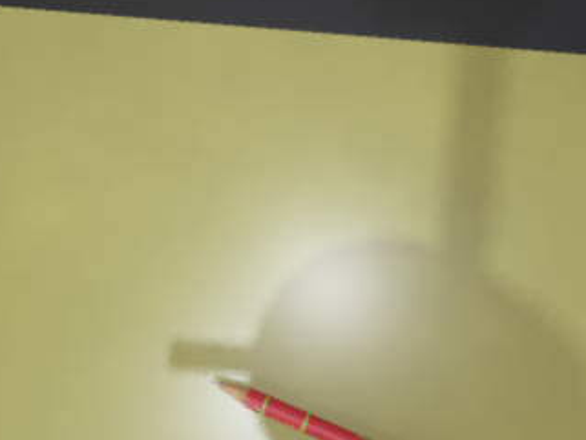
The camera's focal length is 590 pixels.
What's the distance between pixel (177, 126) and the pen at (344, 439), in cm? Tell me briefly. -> Somewhere around 13.6 centimetres.
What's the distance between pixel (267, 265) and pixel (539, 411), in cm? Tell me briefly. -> Somewhere around 11.6 centimetres.
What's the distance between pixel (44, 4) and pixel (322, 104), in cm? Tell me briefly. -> Somewhere around 11.8 centimetres.
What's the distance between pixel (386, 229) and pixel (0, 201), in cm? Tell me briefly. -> Somewhere around 15.6 centimetres.
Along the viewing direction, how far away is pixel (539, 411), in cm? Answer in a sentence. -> The depth is 21.9 centimetres.
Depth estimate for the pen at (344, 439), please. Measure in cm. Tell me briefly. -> 21.5 centimetres.
